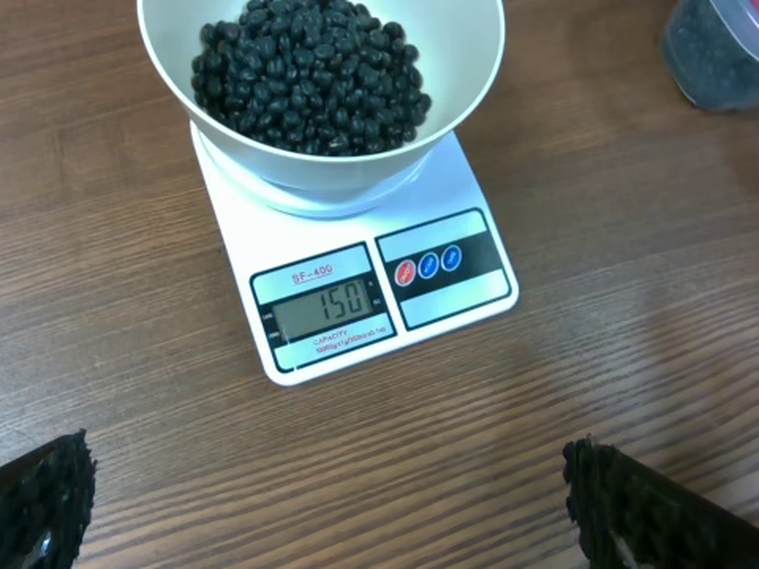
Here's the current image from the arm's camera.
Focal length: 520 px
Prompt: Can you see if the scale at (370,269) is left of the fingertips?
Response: No

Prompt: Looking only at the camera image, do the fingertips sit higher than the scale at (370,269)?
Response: No.

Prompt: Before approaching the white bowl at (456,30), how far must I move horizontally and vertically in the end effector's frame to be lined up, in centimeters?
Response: Move the gripper 6.1 cm to the right and 7.5 cm up.

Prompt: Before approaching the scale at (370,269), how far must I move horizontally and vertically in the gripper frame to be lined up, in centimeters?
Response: In the gripper frame, pointing the fingers straight at the scale at (370,269) calls for a shift of 1.6 cm to the right and 4.5 cm down.

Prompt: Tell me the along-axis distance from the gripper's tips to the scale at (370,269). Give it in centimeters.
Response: Around 19.0 cm forward.

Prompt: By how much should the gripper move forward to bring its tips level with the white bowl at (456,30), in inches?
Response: 9.3 in forward.

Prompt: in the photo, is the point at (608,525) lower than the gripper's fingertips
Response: Yes.

